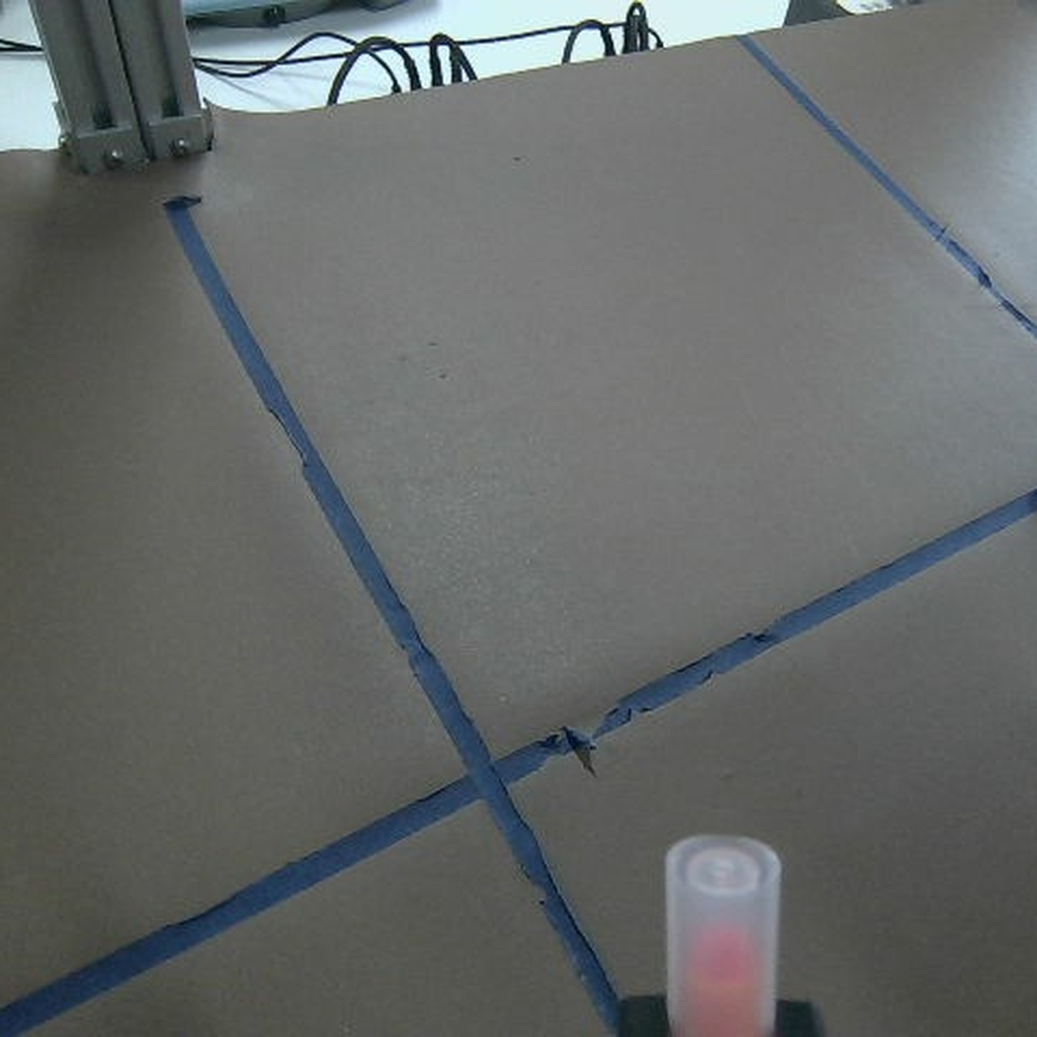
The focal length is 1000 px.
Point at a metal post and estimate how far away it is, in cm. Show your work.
Position in the image: (124, 85)
Endpoints: (57, 90), (194, 59)
Size in the image = sqrt((194 - 57)^2 + (90 - 59)^2) = 140 px
Physical size: about 6.3 cm
Depth = focal length * physical size / size in the image = 1000 * 6.3 / 140 = 45.0 cm
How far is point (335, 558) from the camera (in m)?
0.409
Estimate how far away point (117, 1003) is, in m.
0.306
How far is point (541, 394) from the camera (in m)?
0.481
